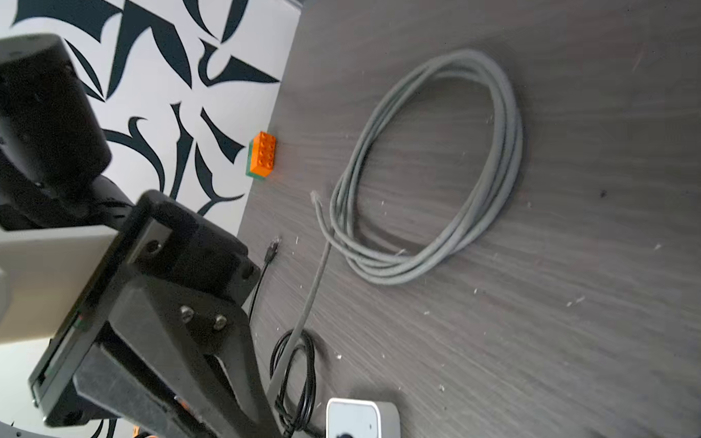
From the camera's viewpoint, the closer of pixel (211,67) and pixel (553,230) is pixel (553,230).
Of pixel (1,300) and pixel (234,343), the camera is farther from pixel (234,343).
Pixel (660,307) appears at a camera distance of 20 cm.
The distance between the lens and pixel (247,188) is 74 cm.
The 3D distance between pixel (553,230) and pixel (1,300) comes to 27 cm.
Measured point to point, pixel (247,188) and pixel (660,307) are 68 cm apart.
